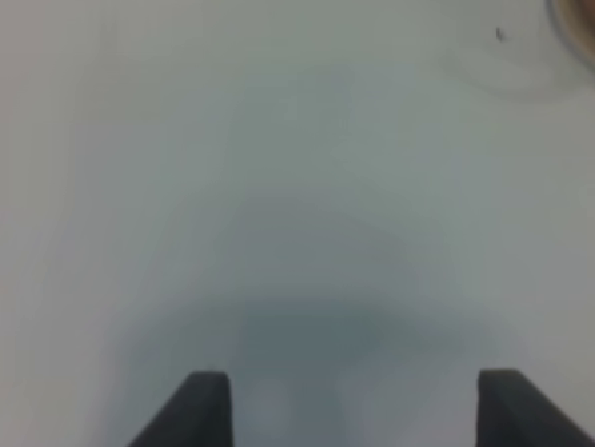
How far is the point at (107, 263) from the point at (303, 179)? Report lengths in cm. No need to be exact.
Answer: 10 cm
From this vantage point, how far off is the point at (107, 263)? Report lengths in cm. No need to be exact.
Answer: 38 cm
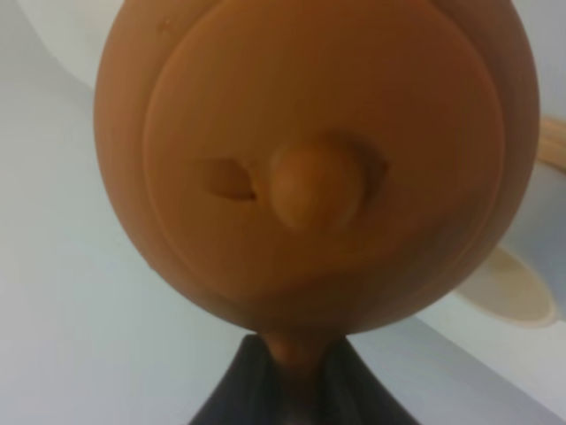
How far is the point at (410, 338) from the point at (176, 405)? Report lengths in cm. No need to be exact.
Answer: 17 cm
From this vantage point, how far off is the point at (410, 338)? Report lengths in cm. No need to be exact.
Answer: 35 cm
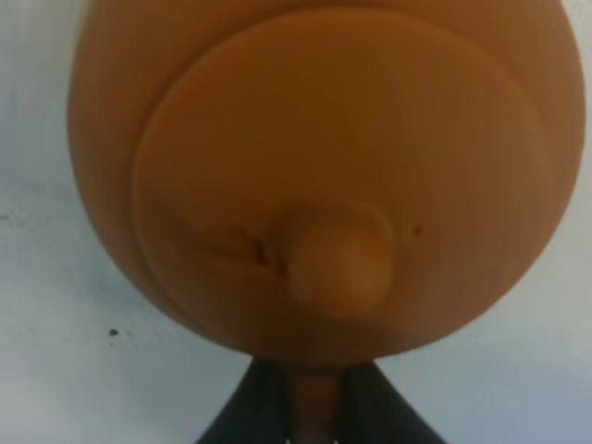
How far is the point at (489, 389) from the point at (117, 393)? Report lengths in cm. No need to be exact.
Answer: 14 cm
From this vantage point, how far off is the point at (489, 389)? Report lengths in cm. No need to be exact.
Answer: 22 cm
